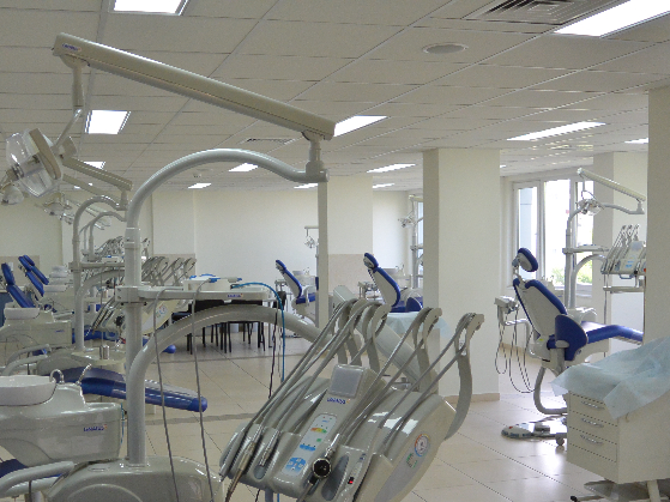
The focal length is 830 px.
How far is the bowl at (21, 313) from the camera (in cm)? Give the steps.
Endpoints: (3, 313), (39, 313)
True size: about 24.3 cm
Size in pixels = 39 - 3 = 36 px
Depth = focal length * true size / size in pixels = 830 * 24.3 / 36 = 560.2 cm
